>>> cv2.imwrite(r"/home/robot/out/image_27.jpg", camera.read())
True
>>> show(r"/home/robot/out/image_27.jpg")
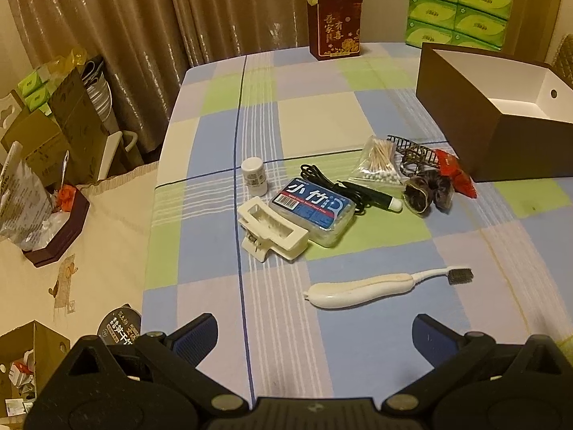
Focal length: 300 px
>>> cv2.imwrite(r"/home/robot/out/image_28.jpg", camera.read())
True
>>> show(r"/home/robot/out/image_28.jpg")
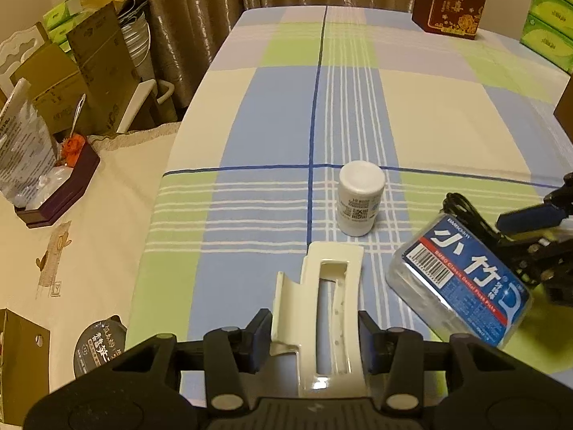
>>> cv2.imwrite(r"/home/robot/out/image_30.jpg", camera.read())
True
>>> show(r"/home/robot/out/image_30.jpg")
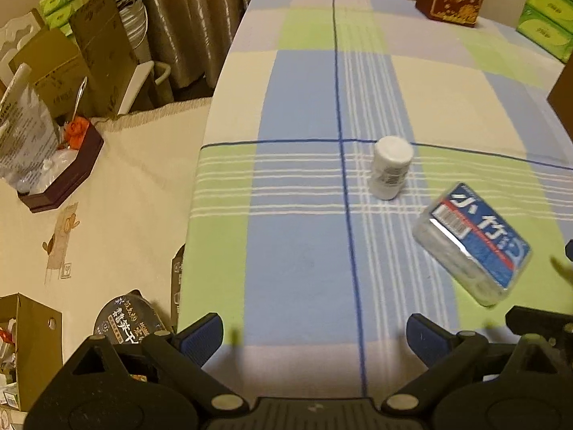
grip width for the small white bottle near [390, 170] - 26 mm
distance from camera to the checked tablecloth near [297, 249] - 210 mm
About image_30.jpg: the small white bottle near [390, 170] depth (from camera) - 198 mm
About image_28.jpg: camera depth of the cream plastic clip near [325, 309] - 158 mm
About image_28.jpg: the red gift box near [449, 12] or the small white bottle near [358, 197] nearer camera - The small white bottle
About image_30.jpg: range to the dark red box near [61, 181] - 524 mm
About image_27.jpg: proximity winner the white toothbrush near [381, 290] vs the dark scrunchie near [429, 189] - The white toothbrush
